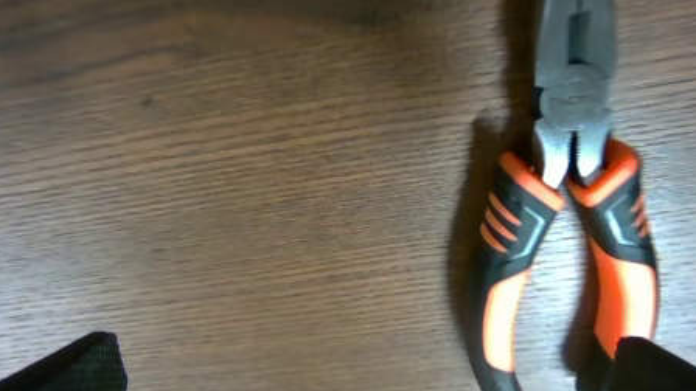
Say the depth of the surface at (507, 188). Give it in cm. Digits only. 13
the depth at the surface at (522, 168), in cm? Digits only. 12
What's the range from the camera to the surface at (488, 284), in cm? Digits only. 14
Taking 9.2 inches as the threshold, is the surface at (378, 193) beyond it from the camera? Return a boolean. false
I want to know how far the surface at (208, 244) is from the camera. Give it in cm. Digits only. 15
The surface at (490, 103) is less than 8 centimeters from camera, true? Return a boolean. false
